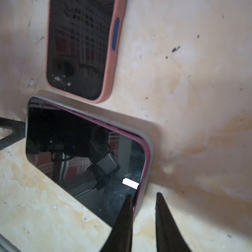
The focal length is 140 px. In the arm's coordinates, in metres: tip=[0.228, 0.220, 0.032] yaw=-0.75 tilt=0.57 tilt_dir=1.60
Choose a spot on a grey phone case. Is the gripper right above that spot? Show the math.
Grey phone case: at (148, 144)
Going straight down, the gripper lands at: (152, 186)
Gap right in the picture: about -0.002 m
Gap up in the picture: about 0.033 m
Picture right, in the arm's axes = (cos(yaw), sin(yaw)) = (cos(-0.75), sin(-0.75)) = (0.732, -0.682)
Picture up, in the arm's axes = (-sin(yaw), cos(yaw)) = (0.682, 0.732)
Move = gap right * picture right + gap up * picture up = -0.002 * (0.732, -0.682) + 0.033 * (0.682, 0.732) = (0.021, 0.026) m
Goal = tip + move = (0.228, 0.220) + (0.021, 0.026) = (0.249, 0.246) m
Distance to move = sqrt(0.021^2 + 0.026^2) = 0.033 m
Lined up (within 0.02 m)? 0.033 >= 0.02, so no
